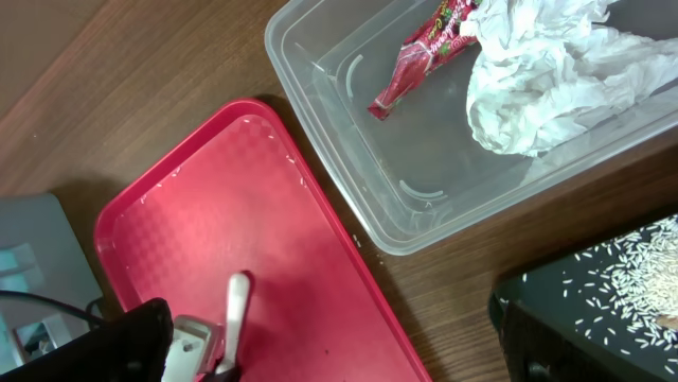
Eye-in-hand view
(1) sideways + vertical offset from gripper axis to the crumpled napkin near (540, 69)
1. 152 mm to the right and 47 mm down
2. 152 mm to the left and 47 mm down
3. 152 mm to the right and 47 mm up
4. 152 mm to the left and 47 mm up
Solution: 3. 152 mm to the right and 47 mm up
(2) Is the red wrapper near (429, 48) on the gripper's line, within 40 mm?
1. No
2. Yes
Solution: 1. No
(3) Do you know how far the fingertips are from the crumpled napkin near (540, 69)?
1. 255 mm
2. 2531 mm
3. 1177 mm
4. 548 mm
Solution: 1. 255 mm
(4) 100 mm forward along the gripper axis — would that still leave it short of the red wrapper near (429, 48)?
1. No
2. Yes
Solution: 2. Yes
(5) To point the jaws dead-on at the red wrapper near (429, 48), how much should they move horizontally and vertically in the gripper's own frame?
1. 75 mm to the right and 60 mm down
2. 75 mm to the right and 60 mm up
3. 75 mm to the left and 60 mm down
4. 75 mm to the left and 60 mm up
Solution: 2. 75 mm to the right and 60 mm up
